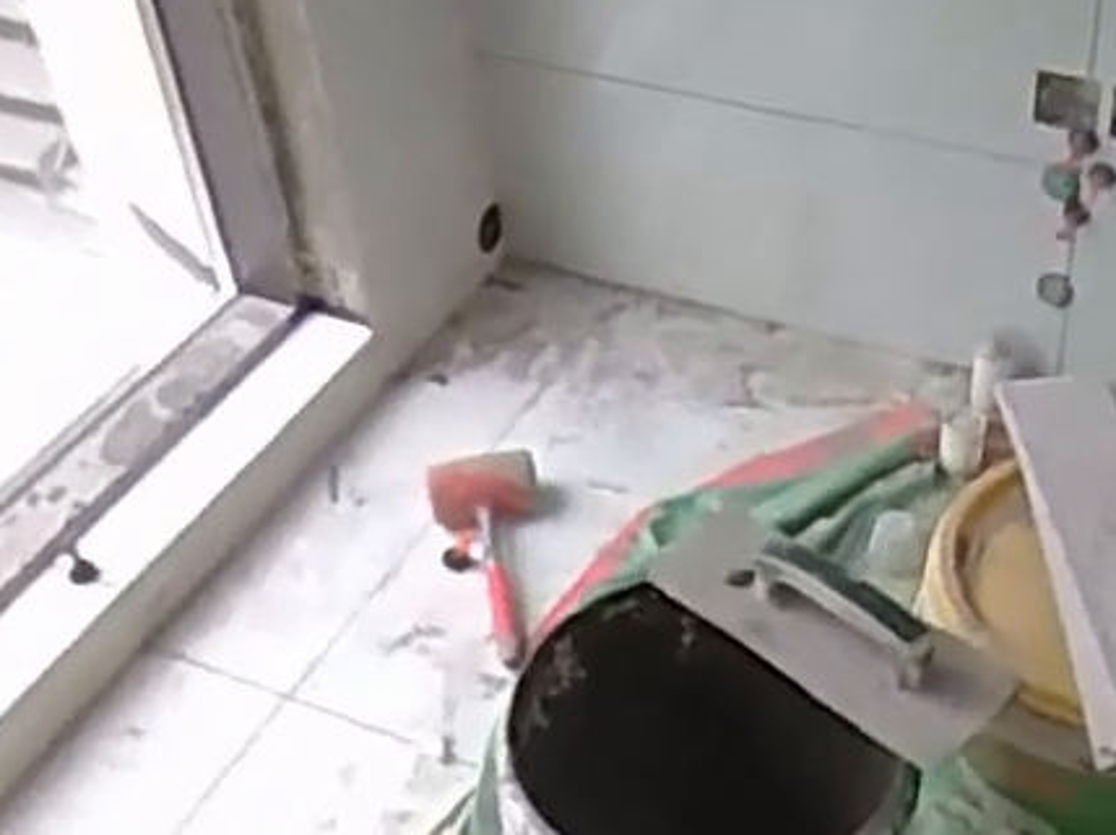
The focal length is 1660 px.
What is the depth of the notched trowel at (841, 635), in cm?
130.7
